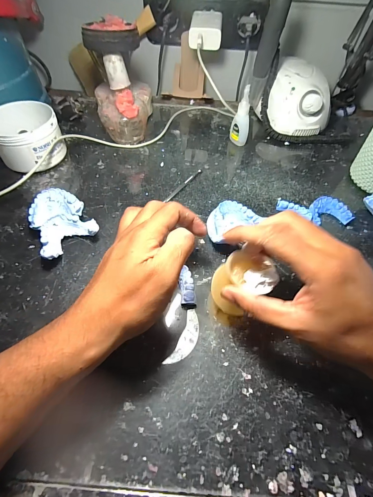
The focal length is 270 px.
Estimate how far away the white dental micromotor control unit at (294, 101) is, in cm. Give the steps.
Edge pixels: (298, 57), (298, 136)
Real size ≈ 13.6 cm
Size in the image = 136 - 57 = 79 px
Depth = focal length * real size / size in the image = 270 * 13.6 / 79 = 46.5 cm
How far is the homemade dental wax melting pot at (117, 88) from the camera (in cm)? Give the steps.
Edge pixels: (107, 17), (133, 144)
Real size ≈ 19.6 cm
Size in the image = sqrt((133 - 107)^2 + (144 - 17)^2) = 130 px
Depth = focal length * real size / size in the image = 270 * 19.6 / 130 = 40.7 cm
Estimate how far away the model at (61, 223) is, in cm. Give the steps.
Edge pixels: (39, 254), (95, 221)
Real size ≈ 7.9 cm
Size in the image = sqrt((95 - 39)^2 + (254 - 221)^2) = 65 px
Depth = focal length * real size / size in the image = 270 * 7.9 / 65 = 32.8 cm
